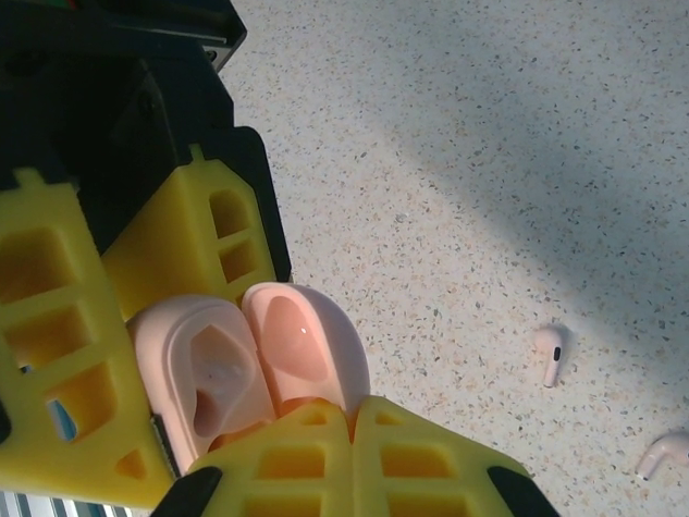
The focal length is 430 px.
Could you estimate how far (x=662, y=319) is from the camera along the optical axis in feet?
0.762

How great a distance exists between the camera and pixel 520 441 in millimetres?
235

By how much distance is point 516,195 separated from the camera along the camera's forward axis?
0.926ft

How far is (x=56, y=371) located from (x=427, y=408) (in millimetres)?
227

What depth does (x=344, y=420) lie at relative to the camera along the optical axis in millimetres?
79

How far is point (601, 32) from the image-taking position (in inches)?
11.84

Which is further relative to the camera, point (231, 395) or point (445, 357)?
point (445, 357)

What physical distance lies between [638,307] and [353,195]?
0.196 meters

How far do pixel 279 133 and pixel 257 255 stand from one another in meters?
0.292

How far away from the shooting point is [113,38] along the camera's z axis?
7.9cm

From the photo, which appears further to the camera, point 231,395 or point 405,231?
point 405,231

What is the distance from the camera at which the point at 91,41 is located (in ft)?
0.246

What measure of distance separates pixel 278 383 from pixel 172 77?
0.216 ft

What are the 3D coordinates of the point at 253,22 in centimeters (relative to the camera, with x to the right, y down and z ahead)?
(-9.2, -23.8, 42.9)

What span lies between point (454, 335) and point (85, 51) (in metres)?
0.238

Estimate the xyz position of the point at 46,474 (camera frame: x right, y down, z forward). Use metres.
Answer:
(-0.044, 0.032, 0.063)

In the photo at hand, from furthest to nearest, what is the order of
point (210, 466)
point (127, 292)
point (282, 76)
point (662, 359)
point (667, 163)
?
1. point (282, 76)
2. point (667, 163)
3. point (662, 359)
4. point (127, 292)
5. point (210, 466)

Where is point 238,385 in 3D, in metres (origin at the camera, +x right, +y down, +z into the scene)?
(-0.021, 0.025, 0.083)

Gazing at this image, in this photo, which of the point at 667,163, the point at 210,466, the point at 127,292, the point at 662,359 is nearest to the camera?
the point at 210,466

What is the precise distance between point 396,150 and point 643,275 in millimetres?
181

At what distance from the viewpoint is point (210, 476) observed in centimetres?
6.1

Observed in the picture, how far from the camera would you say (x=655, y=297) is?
23.7 cm

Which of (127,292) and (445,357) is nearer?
(127,292)
